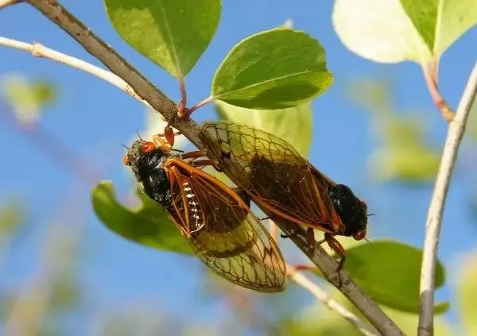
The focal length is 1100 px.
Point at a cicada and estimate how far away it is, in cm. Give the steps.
Position in the image: (285, 183)
Opposite edges: (203, 125), (365, 237)
Apparent size = √((365 - 203)² + (237 - 125)²) = 197 px
Real size ≈ 3.7 cm
Distance = focal length · real size / apparent size = 1100 · 3.7 / 197 = 20.7 cm
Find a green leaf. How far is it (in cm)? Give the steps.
Position in the image: (390, 273)
Opposite edges: (347, 252), (447, 305)
Apparent size = √((447 - 347)² + (305 - 252)²) = 113 px
Real size ≈ 2.3 cm
Distance = focal length · real size / apparent size = 1100 · 2.3 / 113 = 22.4 cm
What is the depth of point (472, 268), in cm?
27.5
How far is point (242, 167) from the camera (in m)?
0.204
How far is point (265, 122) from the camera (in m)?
0.229
